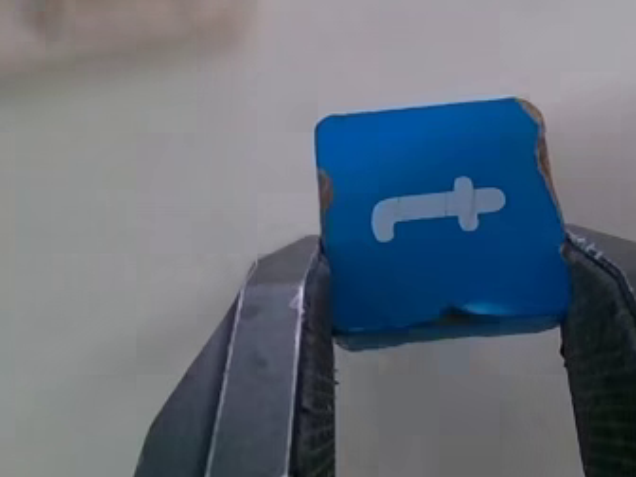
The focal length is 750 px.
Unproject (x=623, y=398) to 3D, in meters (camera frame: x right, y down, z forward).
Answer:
(0.030, 0.015, 0.070)

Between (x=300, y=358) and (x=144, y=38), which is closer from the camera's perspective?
(x=300, y=358)

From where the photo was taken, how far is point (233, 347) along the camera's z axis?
72mm

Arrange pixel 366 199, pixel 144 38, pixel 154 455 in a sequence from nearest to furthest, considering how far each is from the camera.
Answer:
1. pixel 154 455
2. pixel 366 199
3. pixel 144 38

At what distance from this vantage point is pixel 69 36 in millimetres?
163

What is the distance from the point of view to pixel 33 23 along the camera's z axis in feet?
0.546

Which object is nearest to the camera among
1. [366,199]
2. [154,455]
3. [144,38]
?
[154,455]

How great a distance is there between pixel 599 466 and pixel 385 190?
43 millimetres

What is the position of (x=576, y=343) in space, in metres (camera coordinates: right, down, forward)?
(0.031, 0.013, 0.088)

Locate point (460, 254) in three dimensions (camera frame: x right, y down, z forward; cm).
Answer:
(1.8, 0.2, 9.4)

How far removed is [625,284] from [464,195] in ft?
0.096

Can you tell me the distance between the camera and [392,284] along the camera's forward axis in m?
0.094

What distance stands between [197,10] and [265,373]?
11.5cm

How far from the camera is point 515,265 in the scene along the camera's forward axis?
9.2cm

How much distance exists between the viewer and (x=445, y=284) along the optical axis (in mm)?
93

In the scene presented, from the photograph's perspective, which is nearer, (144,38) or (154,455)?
(154,455)

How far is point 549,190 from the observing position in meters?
0.097

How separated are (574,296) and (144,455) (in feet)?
0.172

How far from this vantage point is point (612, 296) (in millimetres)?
74

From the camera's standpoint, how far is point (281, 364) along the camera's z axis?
70mm

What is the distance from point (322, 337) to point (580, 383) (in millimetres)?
31
